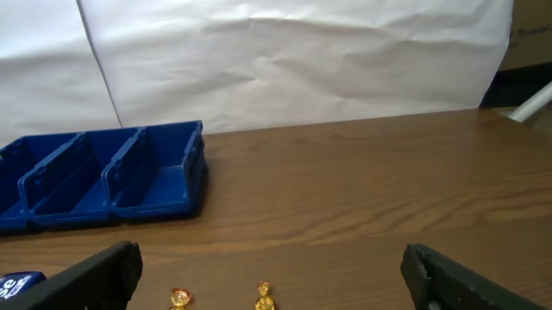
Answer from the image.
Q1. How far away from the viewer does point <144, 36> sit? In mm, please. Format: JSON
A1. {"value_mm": 509}

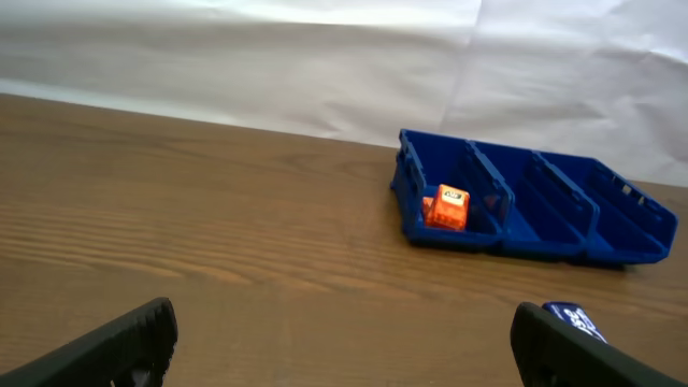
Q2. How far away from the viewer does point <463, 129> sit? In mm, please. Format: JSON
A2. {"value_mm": 607}

